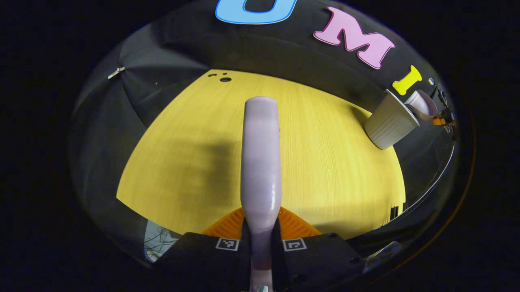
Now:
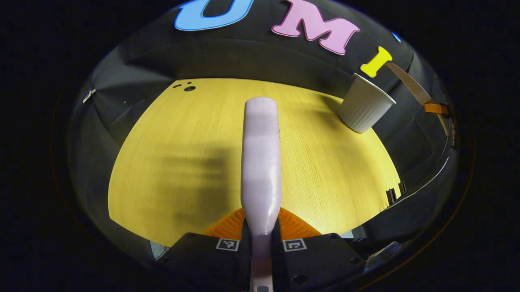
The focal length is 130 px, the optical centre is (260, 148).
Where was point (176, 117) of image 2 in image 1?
[211, 105]
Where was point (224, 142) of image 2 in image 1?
hidden
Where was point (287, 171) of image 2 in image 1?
[312, 175]
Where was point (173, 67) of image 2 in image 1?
[209, 57]
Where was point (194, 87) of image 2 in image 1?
[229, 79]
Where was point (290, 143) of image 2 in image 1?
[318, 149]
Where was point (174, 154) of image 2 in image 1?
[206, 142]
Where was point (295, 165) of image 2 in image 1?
[319, 170]
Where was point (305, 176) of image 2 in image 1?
[326, 182]
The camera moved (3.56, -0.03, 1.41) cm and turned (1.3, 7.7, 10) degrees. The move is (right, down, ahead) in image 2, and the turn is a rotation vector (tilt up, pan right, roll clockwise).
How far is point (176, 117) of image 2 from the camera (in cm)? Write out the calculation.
Match in image 1: (211, 105)
Lens distortion: too large to triangulate
Depth by eye ≈ 35.3 cm
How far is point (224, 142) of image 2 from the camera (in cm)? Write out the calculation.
Match in image 1: hidden, so can't triangulate
Depth by eye ≈ 32.5 cm
